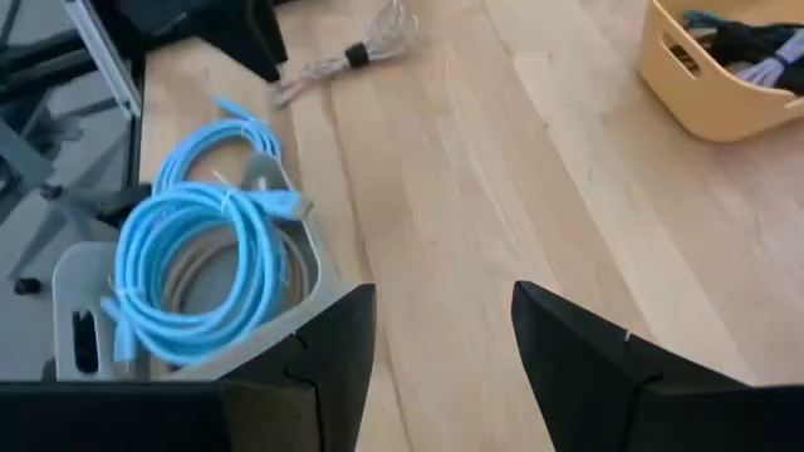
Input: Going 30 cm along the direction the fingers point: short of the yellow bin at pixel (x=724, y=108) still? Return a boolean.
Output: False
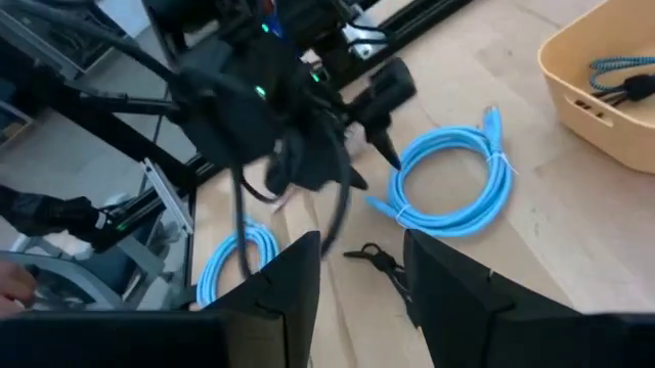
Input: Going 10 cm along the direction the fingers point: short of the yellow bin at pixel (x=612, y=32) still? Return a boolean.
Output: True
